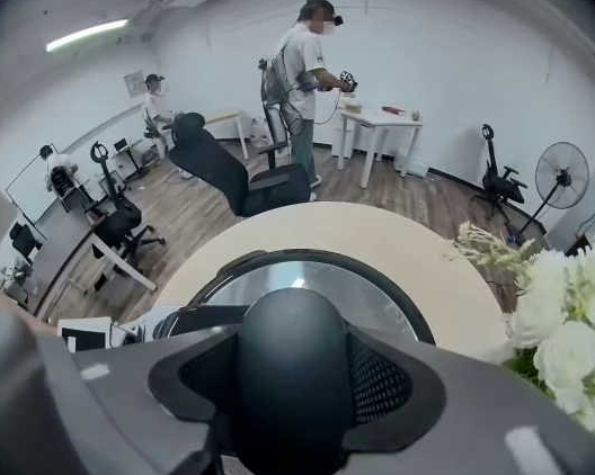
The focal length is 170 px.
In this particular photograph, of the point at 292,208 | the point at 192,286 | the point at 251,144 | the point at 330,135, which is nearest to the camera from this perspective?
the point at 192,286

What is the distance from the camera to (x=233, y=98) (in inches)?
102.09

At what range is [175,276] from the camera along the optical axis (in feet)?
1.42

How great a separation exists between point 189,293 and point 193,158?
0.89 m

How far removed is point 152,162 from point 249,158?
2.77m

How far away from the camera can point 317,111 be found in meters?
2.32

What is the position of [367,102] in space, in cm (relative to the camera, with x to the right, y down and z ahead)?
(98.4, -189.7, 196.5)

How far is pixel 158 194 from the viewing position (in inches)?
90.33

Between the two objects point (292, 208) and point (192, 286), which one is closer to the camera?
point (192, 286)

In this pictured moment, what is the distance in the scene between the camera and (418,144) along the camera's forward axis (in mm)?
2041

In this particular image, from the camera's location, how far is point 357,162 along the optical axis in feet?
7.72

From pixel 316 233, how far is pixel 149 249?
1.99 meters

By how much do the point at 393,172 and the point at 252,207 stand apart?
2.06 metres

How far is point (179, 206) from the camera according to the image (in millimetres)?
1986

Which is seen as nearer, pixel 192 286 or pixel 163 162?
pixel 192 286

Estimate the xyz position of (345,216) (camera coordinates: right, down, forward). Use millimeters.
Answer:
(163, -72, 571)

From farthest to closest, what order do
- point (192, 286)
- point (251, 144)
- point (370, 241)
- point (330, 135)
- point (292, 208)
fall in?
point (251, 144)
point (330, 135)
point (292, 208)
point (370, 241)
point (192, 286)

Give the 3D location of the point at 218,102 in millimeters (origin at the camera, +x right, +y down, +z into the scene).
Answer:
(-1561, -2710, 2738)

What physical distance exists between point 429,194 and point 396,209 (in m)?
0.72

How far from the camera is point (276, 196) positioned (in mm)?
1110

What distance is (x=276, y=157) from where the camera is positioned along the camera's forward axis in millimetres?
2665

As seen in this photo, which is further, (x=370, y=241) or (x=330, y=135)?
(x=330, y=135)

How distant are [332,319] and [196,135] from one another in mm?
1347
